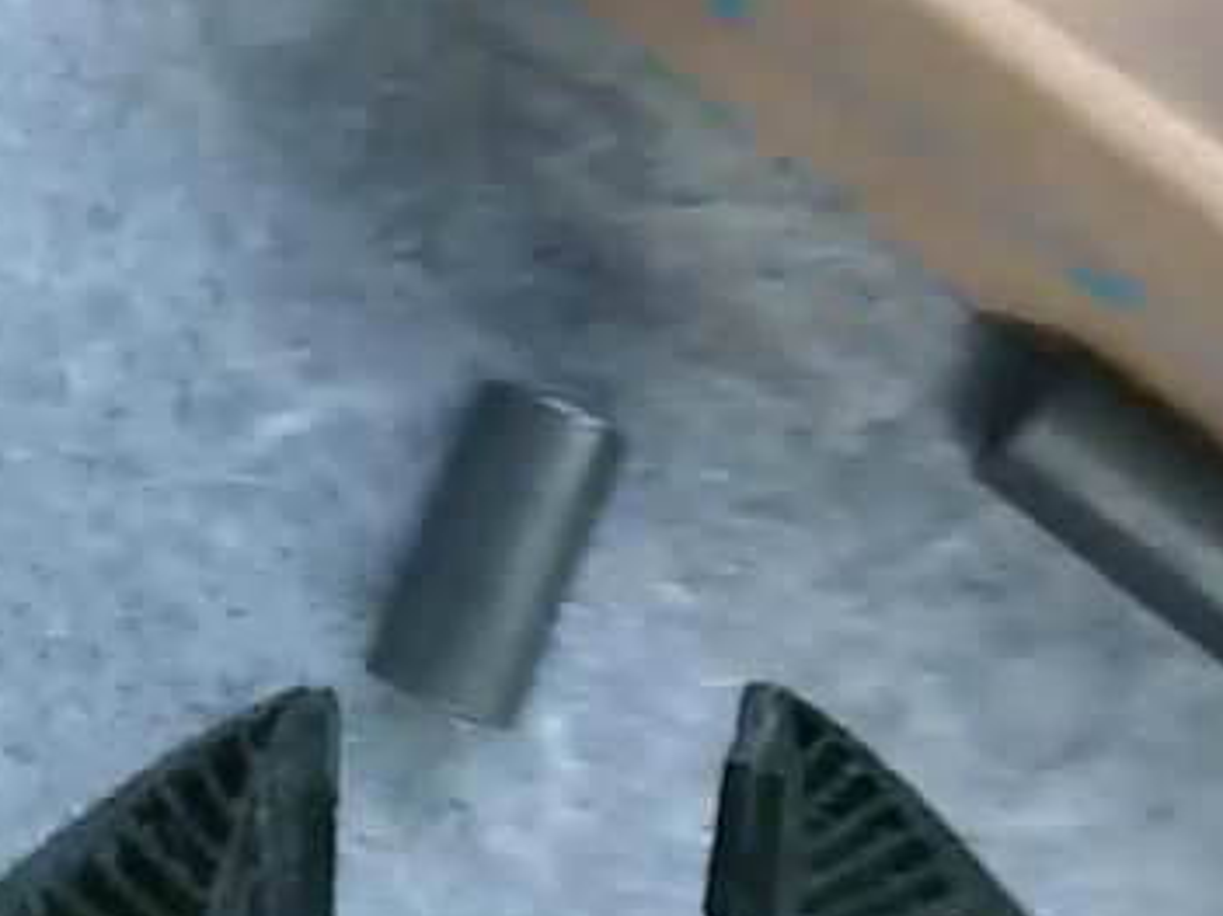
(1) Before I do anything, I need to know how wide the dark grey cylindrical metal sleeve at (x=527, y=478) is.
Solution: approximately 0.7 inches
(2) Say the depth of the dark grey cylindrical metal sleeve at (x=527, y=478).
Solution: approximately 6.4 inches
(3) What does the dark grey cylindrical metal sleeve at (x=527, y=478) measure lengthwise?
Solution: approximately 1.3 inches
